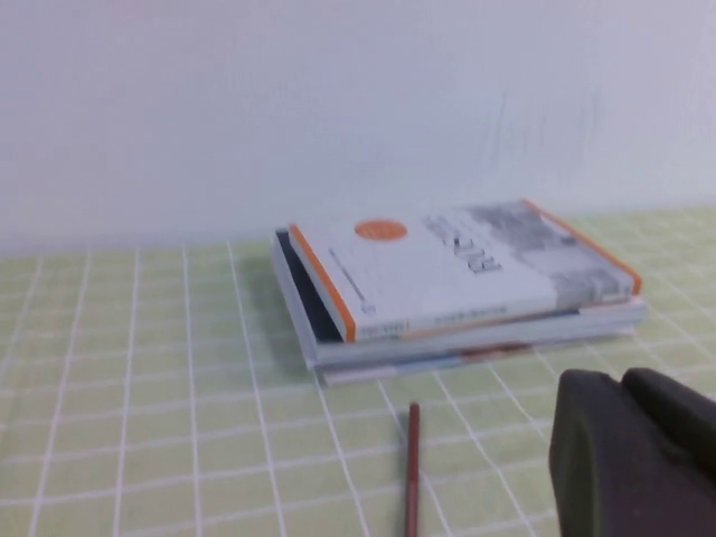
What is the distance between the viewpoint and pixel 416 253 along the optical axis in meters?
0.603

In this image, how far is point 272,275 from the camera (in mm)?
693

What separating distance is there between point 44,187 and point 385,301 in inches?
15.61

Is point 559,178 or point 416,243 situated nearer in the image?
point 416,243

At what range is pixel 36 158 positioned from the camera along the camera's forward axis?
2.240 feet

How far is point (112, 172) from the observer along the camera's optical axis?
2.319ft

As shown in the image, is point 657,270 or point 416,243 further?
point 657,270

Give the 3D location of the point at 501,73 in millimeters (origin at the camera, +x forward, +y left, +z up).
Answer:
(747, -165, 224)

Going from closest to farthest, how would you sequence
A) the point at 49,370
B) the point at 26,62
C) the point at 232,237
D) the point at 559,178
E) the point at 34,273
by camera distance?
the point at 49,370 < the point at 26,62 < the point at 34,273 < the point at 232,237 < the point at 559,178

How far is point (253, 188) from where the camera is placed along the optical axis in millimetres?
750

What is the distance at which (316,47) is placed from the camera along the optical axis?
26.99 inches

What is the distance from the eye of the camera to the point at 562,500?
0.111 m

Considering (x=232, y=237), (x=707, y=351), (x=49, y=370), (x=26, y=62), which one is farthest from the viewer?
(x=232, y=237)

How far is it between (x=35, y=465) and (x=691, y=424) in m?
0.448

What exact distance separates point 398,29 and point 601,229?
13.26 inches

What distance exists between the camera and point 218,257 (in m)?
0.728

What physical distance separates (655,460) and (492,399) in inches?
17.43

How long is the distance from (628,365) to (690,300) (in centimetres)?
15.0

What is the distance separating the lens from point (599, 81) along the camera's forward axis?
2.558ft

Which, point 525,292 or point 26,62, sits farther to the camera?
point 26,62

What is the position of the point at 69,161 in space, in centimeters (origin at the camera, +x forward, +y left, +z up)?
(69.1, 28.4, 11.7)

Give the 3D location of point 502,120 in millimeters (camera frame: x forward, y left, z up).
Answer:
(777, -173, 180)

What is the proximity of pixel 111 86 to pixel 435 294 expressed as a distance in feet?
1.248
